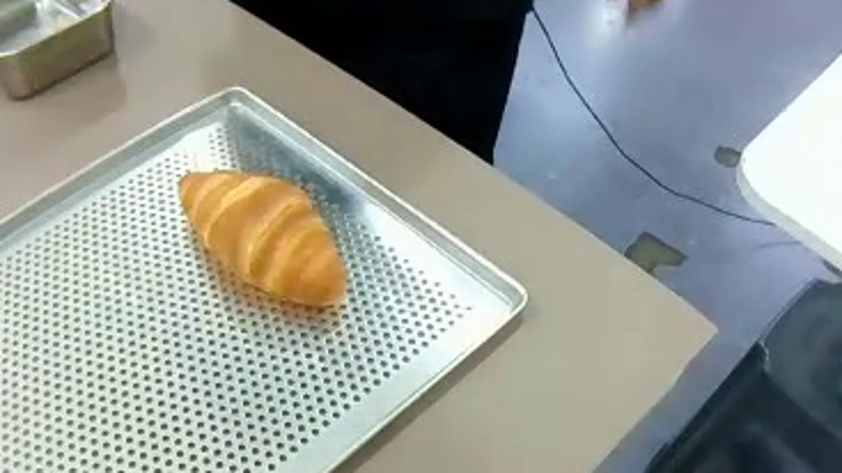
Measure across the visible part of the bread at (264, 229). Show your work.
Real size ≈ 6.9 cm
Opposite edges: (247, 282), (281, 179)
Size in pixels = √((281 - 247)² + (282 - 179)²) = 108 px
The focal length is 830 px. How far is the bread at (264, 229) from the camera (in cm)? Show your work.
Distance = focal length × real size / size in pixels = 830 × 6.9 / 108 = 53.0 cm
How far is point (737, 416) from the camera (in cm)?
117.3
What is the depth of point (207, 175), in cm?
53.4
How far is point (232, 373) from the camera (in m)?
0.49
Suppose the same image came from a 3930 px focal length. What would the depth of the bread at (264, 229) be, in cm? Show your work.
Distance = focal length × real size / size in pixels = 3930 × 6.9 / 108 = 251.1 cm
